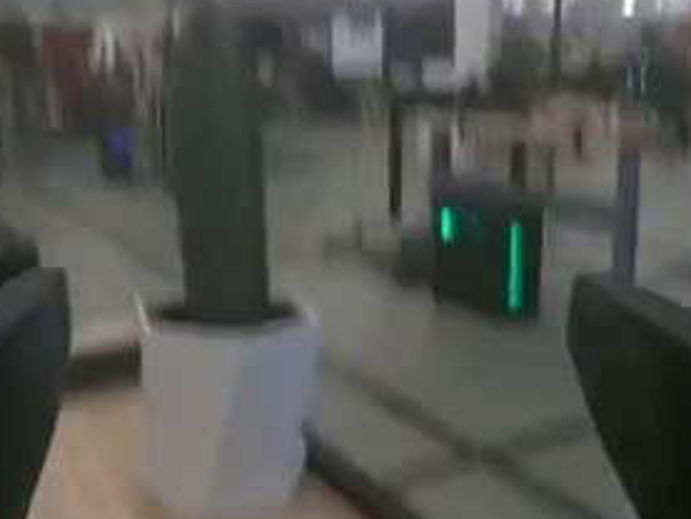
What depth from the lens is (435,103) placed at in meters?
4.001

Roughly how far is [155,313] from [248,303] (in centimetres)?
8.1

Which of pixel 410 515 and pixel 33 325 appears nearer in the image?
pixel 33 325

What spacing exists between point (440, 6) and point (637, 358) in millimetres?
4018

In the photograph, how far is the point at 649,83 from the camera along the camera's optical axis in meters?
3.658

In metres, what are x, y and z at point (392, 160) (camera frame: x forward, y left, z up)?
(4.123, -0.223, 0.501)

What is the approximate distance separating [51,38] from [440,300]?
2.363m

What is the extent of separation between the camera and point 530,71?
3.736 meters

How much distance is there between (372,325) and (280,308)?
2.864 m

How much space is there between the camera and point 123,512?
607 mm

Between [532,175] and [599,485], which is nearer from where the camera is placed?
[599,485]

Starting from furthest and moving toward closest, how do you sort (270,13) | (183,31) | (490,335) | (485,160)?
(270,13), (485,160), (490,335), (183,31)

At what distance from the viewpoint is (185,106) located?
539 mm

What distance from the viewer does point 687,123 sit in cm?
336.4

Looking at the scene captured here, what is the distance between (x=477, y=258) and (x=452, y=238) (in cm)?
15.2

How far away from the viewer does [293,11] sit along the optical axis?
4098 mm

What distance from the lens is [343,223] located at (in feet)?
13.895

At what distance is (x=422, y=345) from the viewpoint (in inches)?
128.21

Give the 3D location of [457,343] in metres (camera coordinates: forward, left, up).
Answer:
(3.292, -0.422, -0.320)

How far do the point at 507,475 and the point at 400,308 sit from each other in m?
1.485

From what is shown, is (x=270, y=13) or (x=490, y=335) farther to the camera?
(x=270, y=13)

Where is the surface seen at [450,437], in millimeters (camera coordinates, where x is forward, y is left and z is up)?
(2517, -298, -524)

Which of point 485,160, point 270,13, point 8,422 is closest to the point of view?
point 8,422
